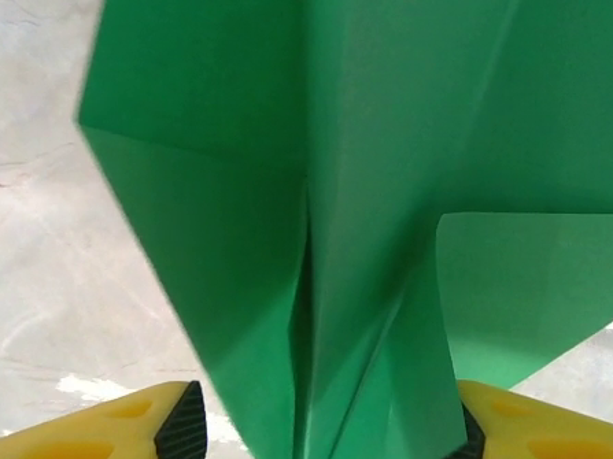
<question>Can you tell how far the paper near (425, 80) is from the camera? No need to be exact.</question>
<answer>The camera is 0.09 metres from the paper near (425, 80).</answer>
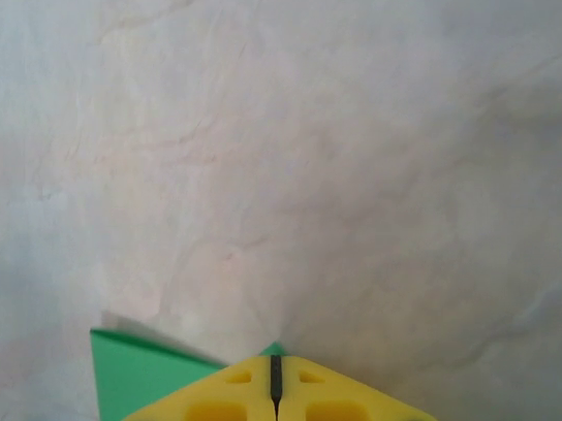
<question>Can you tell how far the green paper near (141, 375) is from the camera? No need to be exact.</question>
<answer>The camera is 0.12 metres from the green paper near (141, 375).</answer>
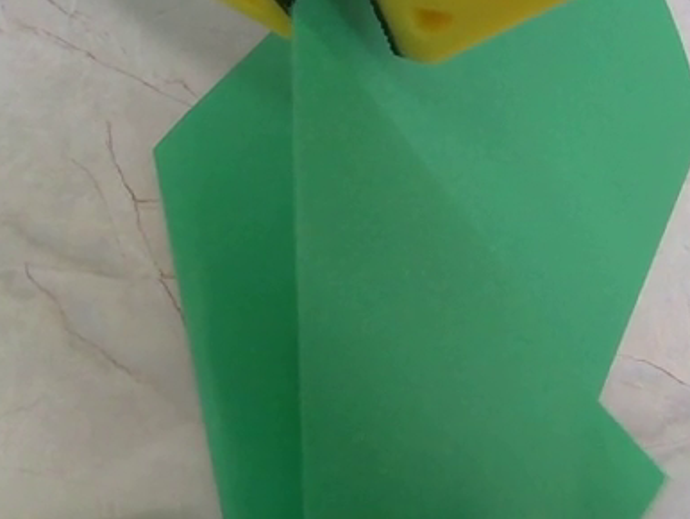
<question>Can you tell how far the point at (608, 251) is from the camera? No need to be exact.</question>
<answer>The camera is 0.15 metres from the point at (608, 251).</answer>
